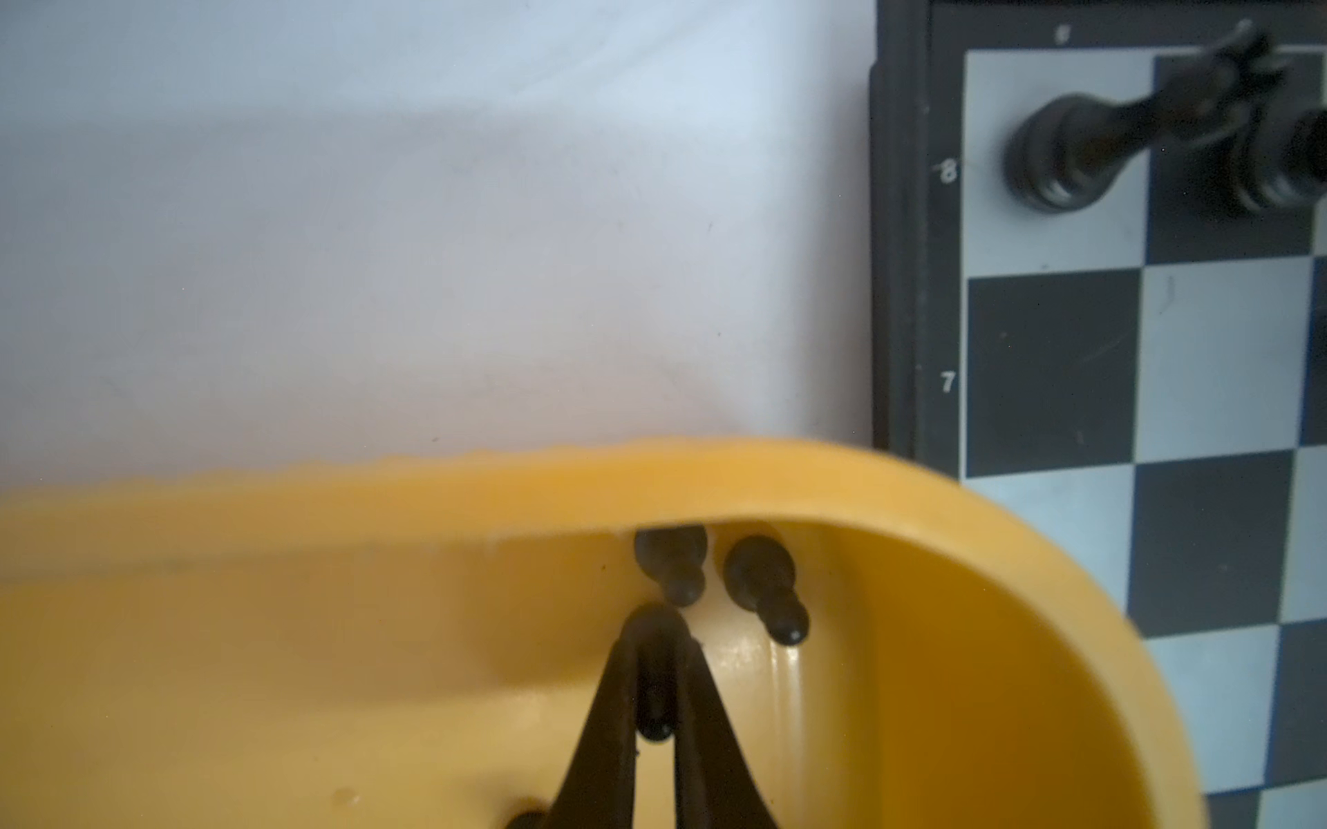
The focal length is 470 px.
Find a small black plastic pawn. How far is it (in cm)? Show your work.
Pixel: (757, 565)
Opposite edges: (749, 537), (778, 642)
Size in pixels = √((778 − 749)² + (642 − 537)²) = 109 px
Actual size ≈ 2.2 cm
Distance = focal length × actual size / size in pixels = 470 × 2.2 / 109 = 9.5 cm
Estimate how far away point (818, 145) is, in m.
0.100
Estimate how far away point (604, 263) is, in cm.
9.9
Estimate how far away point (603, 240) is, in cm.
9.9
